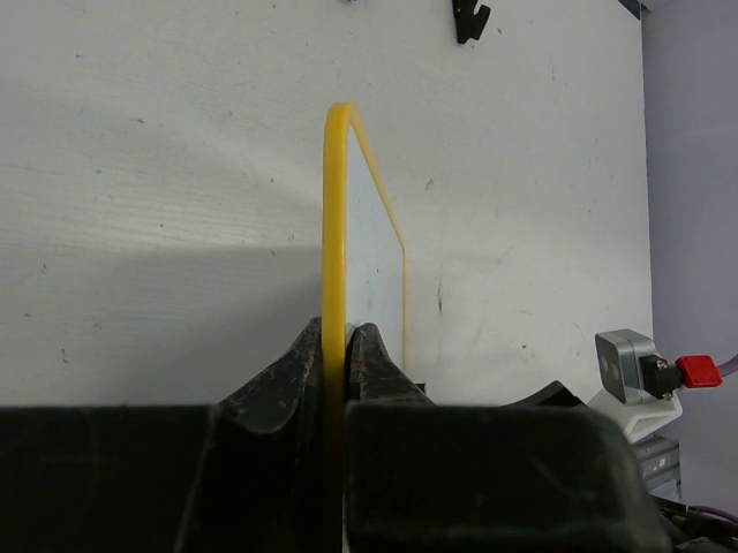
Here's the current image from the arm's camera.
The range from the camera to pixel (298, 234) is 35.0 cm.
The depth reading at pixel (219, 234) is 31.4 cm.
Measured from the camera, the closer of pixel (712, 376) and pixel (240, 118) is pixel (712, 376).
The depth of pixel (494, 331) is 48.4 cm.
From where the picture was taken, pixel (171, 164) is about 29.7 cm away.
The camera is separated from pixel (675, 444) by 72.9 cm.
